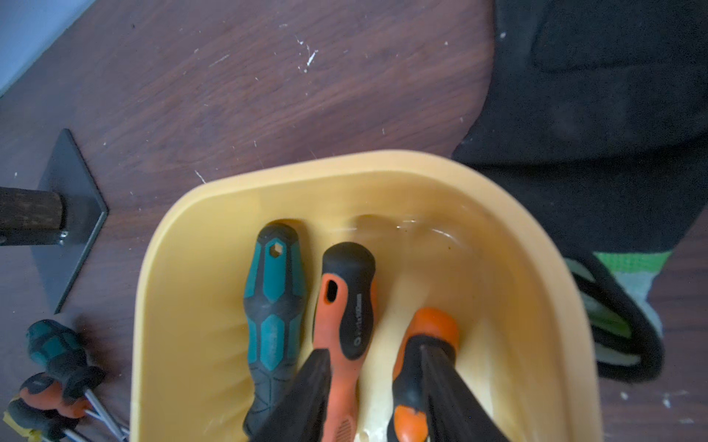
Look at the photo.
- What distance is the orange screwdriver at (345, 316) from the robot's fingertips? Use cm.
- ~2.5 centimetres.
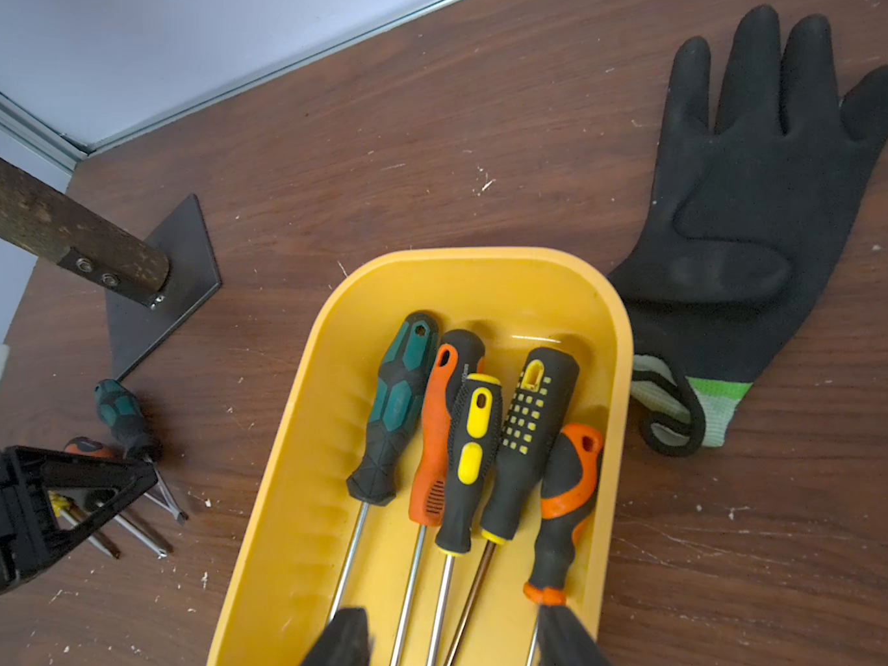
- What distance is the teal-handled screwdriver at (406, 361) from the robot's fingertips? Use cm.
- ~17.3 centimetres.
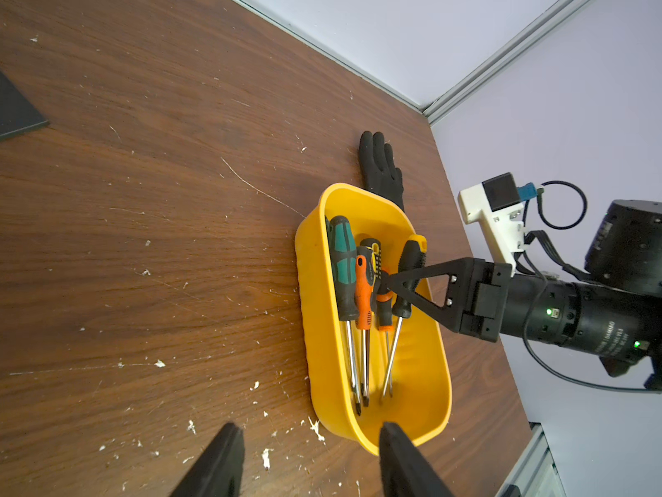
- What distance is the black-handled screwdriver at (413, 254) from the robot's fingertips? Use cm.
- ~25.9 centimetres.
